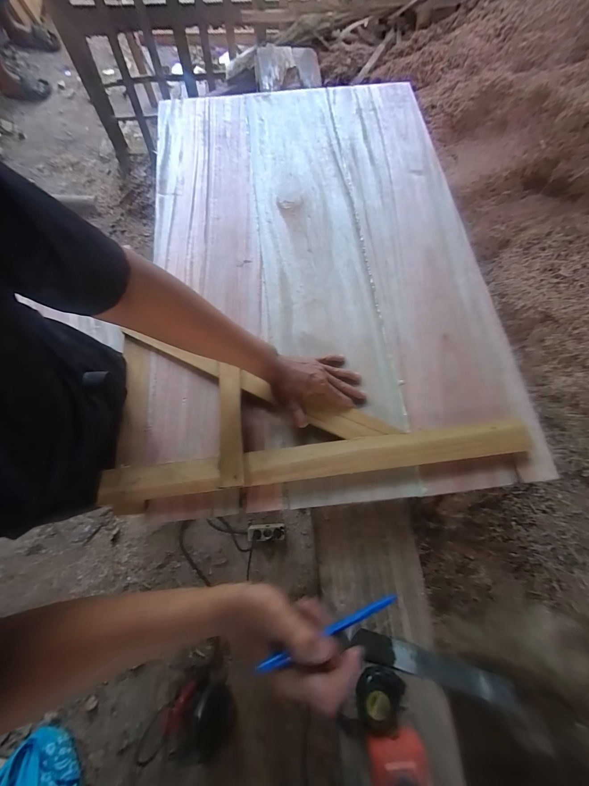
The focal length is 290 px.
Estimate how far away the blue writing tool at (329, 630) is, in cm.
28.6
